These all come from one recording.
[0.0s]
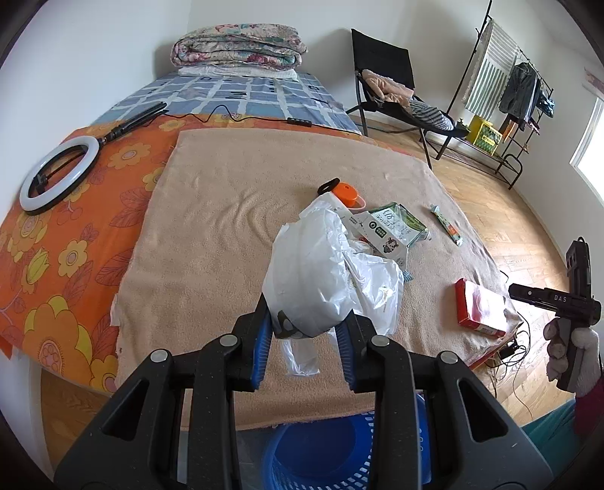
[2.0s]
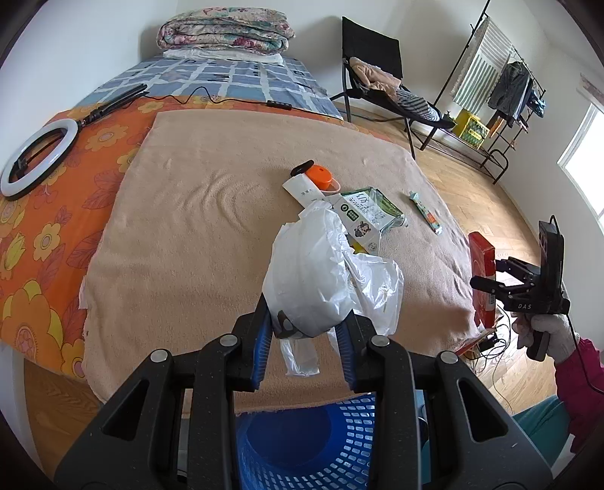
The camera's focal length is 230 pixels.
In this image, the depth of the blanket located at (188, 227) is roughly 25.3 cm.
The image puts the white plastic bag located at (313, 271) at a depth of 9.0 cm.
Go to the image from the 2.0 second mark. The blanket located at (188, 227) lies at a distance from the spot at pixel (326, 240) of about 21.4 cm.
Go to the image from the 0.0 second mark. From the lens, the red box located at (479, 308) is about 28.8 cm away.
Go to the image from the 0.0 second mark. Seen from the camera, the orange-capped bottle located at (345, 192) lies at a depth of 36.4 cm.
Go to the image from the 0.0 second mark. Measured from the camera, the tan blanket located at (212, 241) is 27.4 cm away.
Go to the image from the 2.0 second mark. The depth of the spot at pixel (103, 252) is 19.3 cm.
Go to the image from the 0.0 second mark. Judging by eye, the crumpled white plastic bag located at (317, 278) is 8.9 cm from the camera.
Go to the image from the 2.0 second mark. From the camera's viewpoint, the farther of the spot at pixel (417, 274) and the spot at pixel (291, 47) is the spot at pixel (291, 47).
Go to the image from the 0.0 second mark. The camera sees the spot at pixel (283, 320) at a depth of 9.3 cm.
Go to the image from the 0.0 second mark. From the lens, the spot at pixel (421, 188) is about 50.1 cm away.
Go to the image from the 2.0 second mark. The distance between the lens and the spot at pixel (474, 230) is 115.1 cm.
